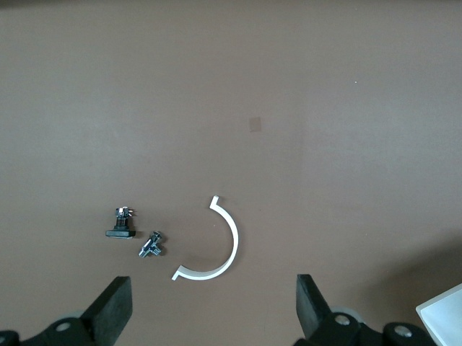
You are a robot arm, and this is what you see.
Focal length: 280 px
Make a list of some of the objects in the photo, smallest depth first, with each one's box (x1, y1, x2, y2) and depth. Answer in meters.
silver metal connector: [139, 232, 162, 258], 0.579 m
white curved plastic part: [172, 195, 238, 280], 0.580 m

